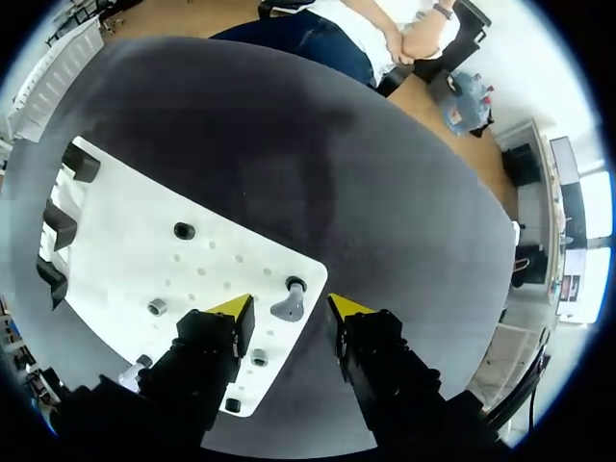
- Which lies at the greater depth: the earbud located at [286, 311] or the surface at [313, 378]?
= surface at [313, 378]
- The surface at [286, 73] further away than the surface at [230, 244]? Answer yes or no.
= yes
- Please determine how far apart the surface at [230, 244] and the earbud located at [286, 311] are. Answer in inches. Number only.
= 2.3
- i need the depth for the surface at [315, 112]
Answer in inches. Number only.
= 6.1
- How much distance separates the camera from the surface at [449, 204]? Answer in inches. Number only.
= 6.9
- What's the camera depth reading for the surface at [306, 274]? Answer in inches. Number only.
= 5.3
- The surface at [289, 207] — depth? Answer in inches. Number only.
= 5.7
